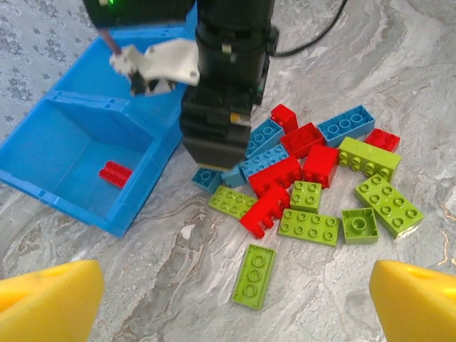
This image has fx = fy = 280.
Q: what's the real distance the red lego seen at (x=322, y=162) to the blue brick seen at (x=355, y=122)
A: About 3 inches
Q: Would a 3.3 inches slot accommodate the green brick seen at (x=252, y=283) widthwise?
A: Yes
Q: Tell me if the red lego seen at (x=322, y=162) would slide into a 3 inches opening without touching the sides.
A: Yes
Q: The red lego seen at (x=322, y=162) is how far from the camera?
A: About 13 inches
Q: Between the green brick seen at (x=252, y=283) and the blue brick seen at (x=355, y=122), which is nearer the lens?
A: The green brick
